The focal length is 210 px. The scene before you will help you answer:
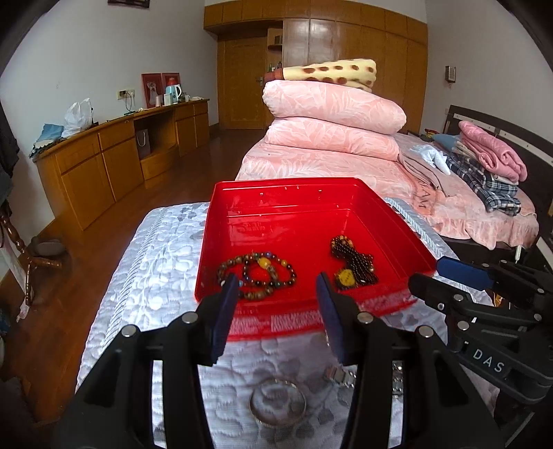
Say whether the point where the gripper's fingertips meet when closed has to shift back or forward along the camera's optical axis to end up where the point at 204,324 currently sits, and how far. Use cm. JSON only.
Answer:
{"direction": "back", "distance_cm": 5.6}

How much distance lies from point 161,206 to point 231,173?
2.339 feet

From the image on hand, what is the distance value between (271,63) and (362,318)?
3816 mm

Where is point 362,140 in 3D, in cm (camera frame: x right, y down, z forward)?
(36.8, -37.9, 82.8)

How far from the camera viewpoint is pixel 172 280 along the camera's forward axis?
0.24m

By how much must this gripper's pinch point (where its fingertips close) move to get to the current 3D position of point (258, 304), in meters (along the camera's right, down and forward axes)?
(-0.015, 0.022, 0.019)

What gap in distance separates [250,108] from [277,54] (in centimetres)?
115.2

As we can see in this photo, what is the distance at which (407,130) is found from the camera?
272.7 centimetres

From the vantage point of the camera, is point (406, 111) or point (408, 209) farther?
point (406, 111)

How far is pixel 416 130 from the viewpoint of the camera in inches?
105.30

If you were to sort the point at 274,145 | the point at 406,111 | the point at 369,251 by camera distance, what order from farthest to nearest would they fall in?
the point at 406,111, the point at 274,145, the point at 369,251

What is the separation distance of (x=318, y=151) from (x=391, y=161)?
0.36 m

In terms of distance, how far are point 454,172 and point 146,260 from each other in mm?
1405

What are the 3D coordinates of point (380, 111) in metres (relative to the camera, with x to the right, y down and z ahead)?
(0.434, -0.493, 0.736)

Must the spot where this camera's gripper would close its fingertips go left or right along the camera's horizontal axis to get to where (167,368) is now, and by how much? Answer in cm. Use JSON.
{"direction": "left", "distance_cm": 3.4}

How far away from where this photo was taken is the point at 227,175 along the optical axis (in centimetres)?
176.3

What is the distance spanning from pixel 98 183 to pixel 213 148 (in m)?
1.64

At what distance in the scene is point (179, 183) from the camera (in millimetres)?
1593

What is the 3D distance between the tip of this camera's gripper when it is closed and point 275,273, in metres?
0.12

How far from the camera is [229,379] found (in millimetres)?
151

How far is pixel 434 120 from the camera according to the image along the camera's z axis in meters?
2.16

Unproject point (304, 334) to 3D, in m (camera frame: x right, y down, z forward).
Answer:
(0.027, 0.108, 0.194)

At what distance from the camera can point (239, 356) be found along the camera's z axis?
0.17 metres

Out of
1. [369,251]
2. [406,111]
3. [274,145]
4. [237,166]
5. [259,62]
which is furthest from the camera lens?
[259,62]

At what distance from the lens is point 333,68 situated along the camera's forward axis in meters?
0.72

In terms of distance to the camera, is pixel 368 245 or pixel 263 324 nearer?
pixel 263 324

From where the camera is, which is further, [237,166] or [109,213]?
[237,166]
